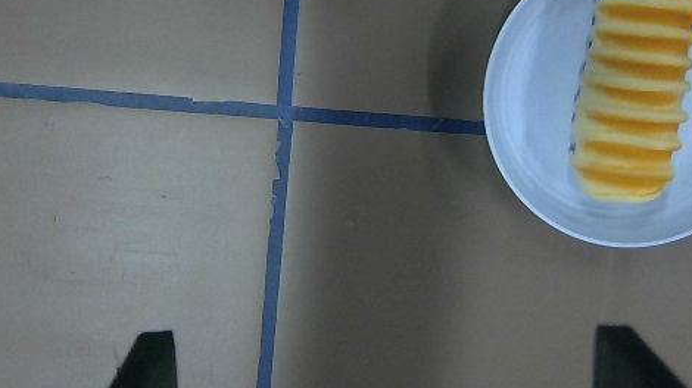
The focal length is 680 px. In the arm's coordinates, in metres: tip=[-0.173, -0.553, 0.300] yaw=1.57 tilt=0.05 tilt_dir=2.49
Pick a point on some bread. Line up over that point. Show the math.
Bread: pixel (633, 102)
Going straight down, the gripper lands at: (334, 150)
Gap right in the picture: about 0.185 m
Gap up in the picture: about 0.033 m
Picture right, in the arm's axes = (cos(yaw), sin(yaw)) = (cos(1.57), sin(1.57)) = (0.001, 1.000)
Picture up, in the arm's axes = (-sin(yaw), cos(yaw)) = (-1.000, 0.001)
Move = gap right * picture right + gap up * picture up = 0.185 * (0.001, 1.000) + 0.033 * (-1.000, 0.001) = (-0.033, 0.185) m
New position = tip + move = (-0.173, -0.553) + (-0.033, 0.185) = (-0.206, -0.368) m
Length of the move = sqrt((-0.033)^2 + 0.185^2) = 0.188 m
Lined up before moving (within 0.02 m)? 0.188 >= 0.02, so no
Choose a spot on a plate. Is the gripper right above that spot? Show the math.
Plate: pixel (530, 110)
Going straight down, the gripper lands at: (334, 150)
Gap right in the picture: about 0.135 m
Gap up in the picture: about 0.025 m
Picture right, in the arm's axes = (cos(yaw), sin(yaw)) = (cos(1.57), sin(1.57)) = (0.001, 1.000)
Picture up, in the arm's axes = (-sin(yaw), cos(yaw)) = (-1.000, 0.001)
Move = gap right * picture right + gap up * picture up = 0.135 * (0.001, 1.000) + 0.025 * (-1.000, 0.001) = (-0.025, 0.135) m
New position = tip + move = (-0.173, -0.553) + (-0.025, 0.135) = (-0.198, -0.418) m
Length of the move = sqrt((-0.025)^2 + 0.135^2) = 0.137 m
Lined up (within 0.02 m)? 0.137 >= 0.02, so no
